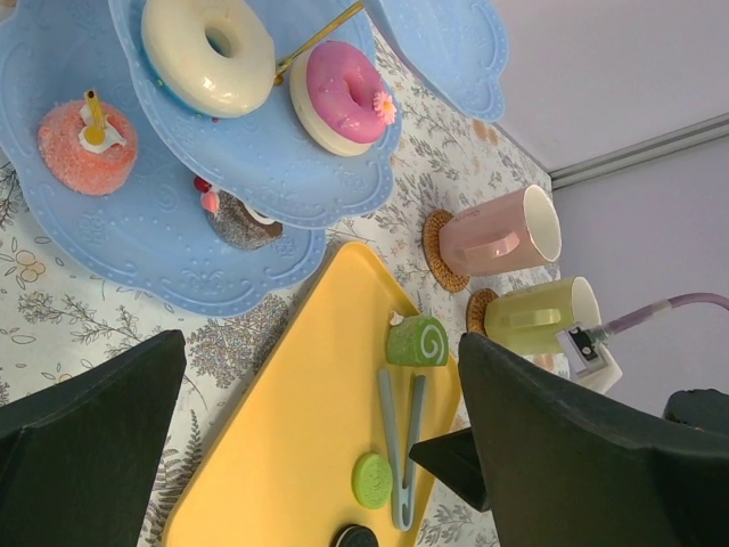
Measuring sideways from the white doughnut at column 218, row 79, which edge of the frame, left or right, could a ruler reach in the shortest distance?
left
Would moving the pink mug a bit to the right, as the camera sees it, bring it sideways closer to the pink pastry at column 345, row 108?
no
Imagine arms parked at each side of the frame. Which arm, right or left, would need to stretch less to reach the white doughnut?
left
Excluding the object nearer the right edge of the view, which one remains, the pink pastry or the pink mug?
the pink pastry
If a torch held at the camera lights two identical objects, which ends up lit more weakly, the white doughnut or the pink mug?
the pink mug
